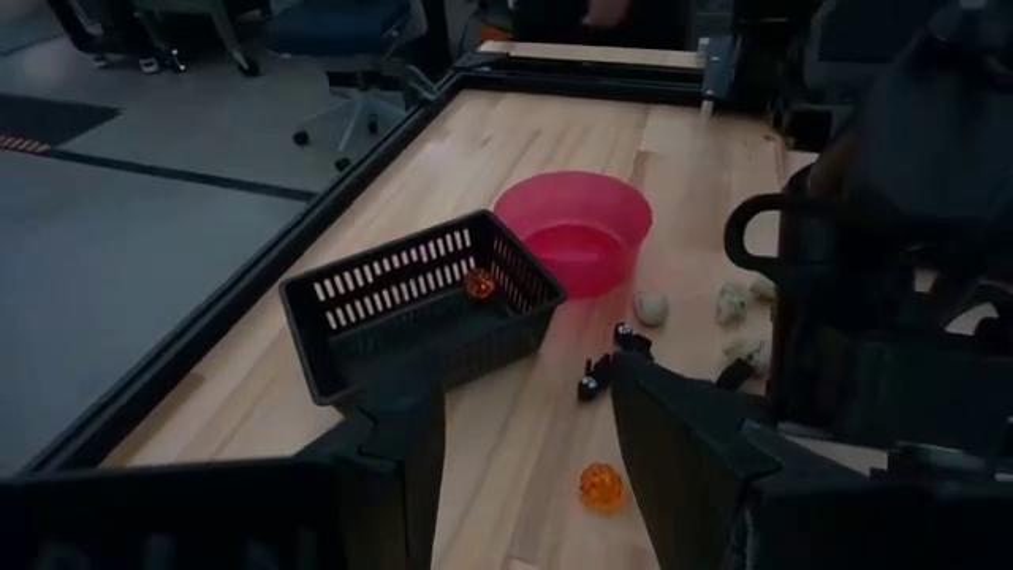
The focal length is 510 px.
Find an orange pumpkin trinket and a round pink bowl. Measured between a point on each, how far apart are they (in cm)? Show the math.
Orange pumpkin trinket: pixel (599, 477), depth ~ 27.5 cm
Round pink bowl: pixel (575, 214), depth ~ 43.5 cm
Offset in the image plane ~ 16.5 cm
Depth offset = 43.5 - 27.5 = 16.0 cm
Total distance = sqrt(offset in the image plane**2 + depth offset**2) = sqrt(16.5**2 + 16.0**2) = 23.0 cm
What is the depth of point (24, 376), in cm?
140.9
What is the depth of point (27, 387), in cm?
137.9
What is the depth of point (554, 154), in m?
0.53
